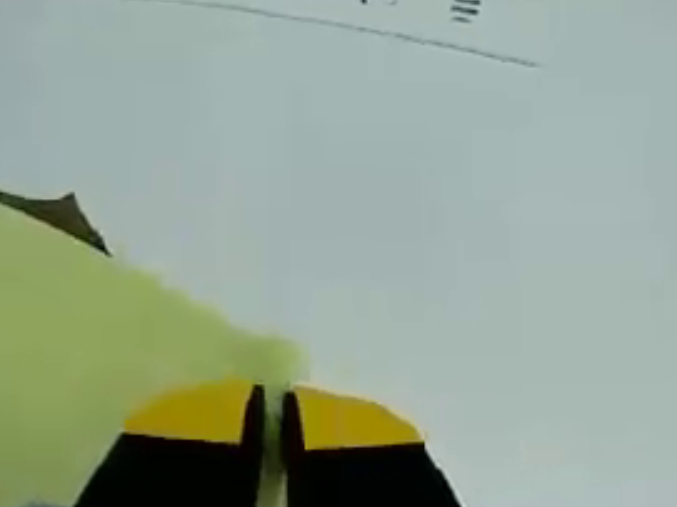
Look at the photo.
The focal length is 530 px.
<question>distance the spot at (458, 325) and the spot at (98, 248)
Options: 0.112 meters | 0.182 meters</question>
<answer>0.112 meters</answer>
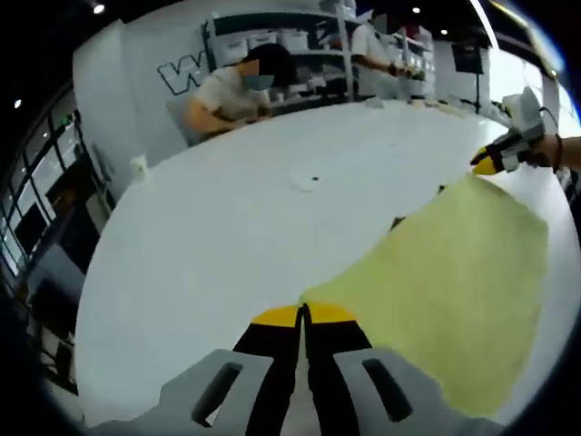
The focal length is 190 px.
<question>distance the spot at (163, 233) and the spot at (230, 87)
Options: 0.500 meters | 1.201 meters | 1.862 meters | 0.775 meters</question>
<answer>0.775 meters</answer>
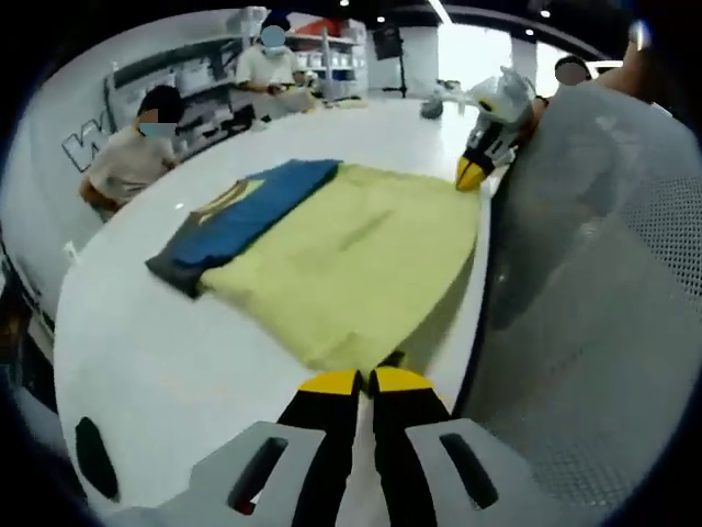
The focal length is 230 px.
<question>distance the spot at (225, 418) and the spot at (374, 178)
Options: 0.359 meters | 0.177 meters</question>
<answer>0.359 meters</answer>
